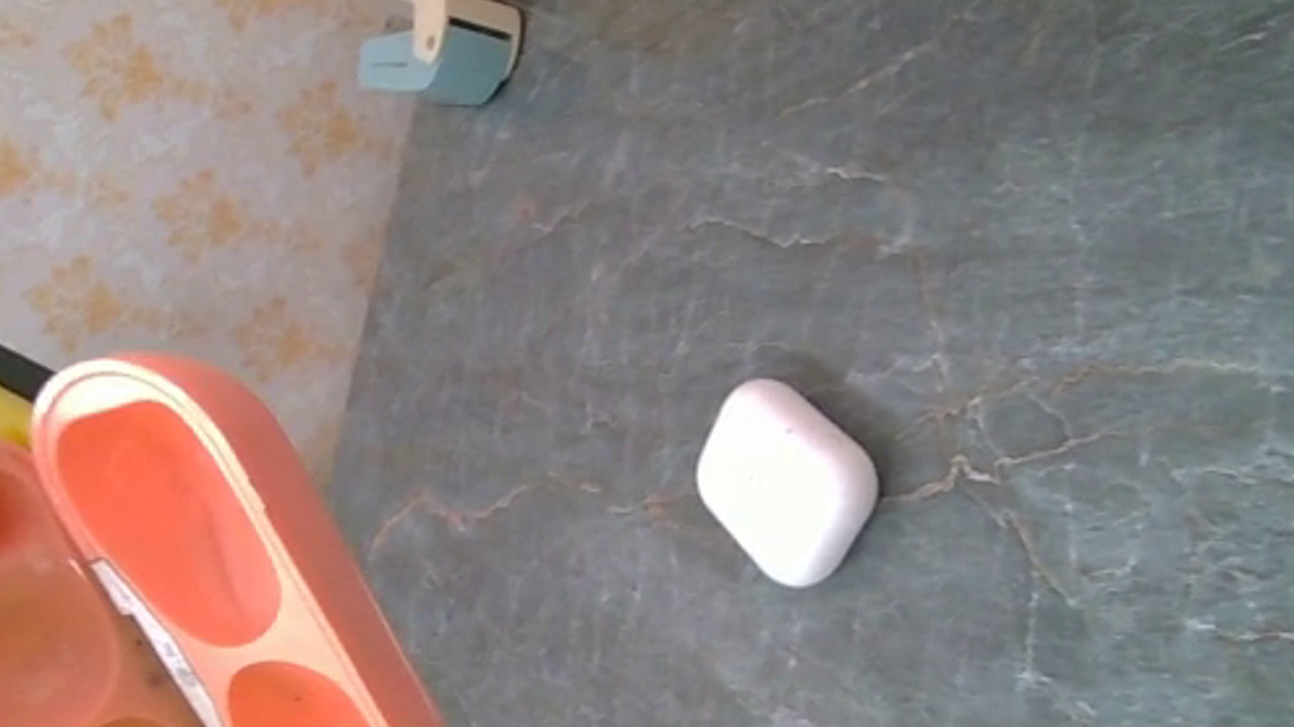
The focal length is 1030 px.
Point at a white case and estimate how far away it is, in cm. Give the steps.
Position in the image: (790, 482)
Endpoints: (734, 539), (832, 423)
Size in the image = sqrt((832 - 734)**2 + (539 - 423)**2) = 152 px
Real size ~ 4.3 cm
Depth = focal length * real size / size in the image = 1030 * 4.3 / 152 = 29.1 cm
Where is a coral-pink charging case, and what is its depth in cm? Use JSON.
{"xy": [124, 639], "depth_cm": 11.5}
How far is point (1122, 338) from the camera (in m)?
0.221
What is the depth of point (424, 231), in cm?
56.9
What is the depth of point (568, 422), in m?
0.416
